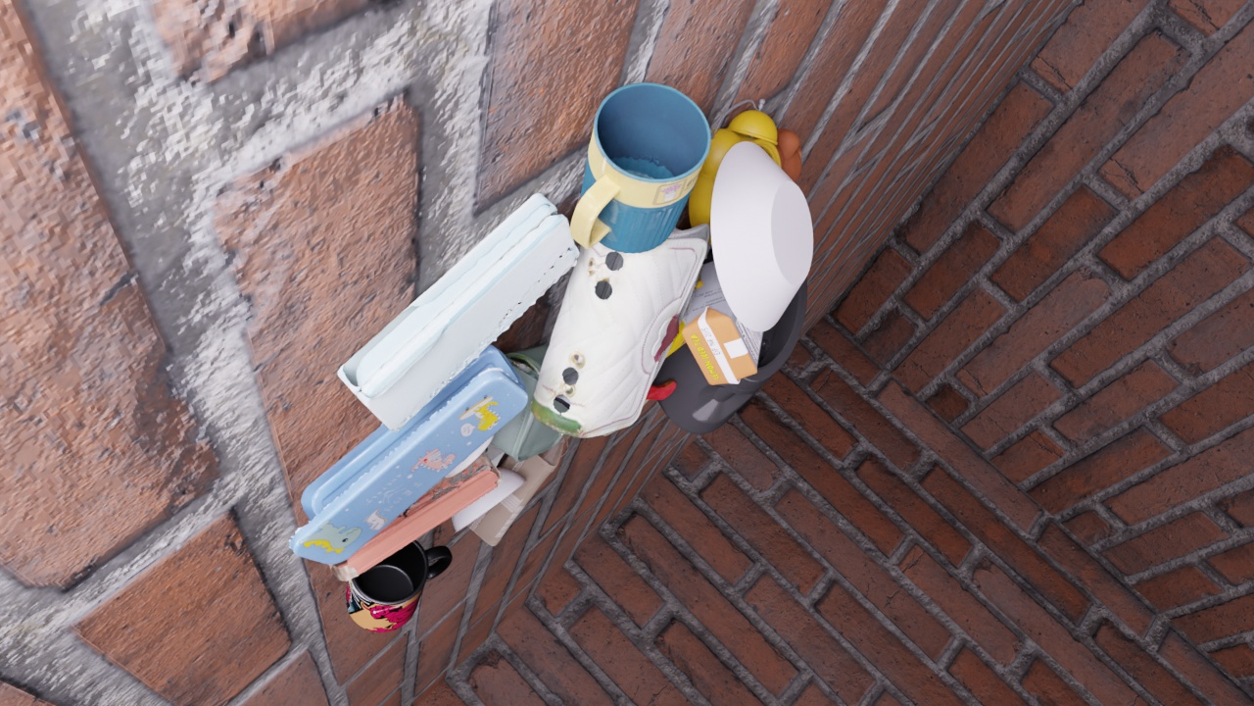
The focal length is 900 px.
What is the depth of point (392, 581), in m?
0.963
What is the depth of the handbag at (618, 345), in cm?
80.4
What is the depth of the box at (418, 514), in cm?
88.2
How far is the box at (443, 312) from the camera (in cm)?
65.7
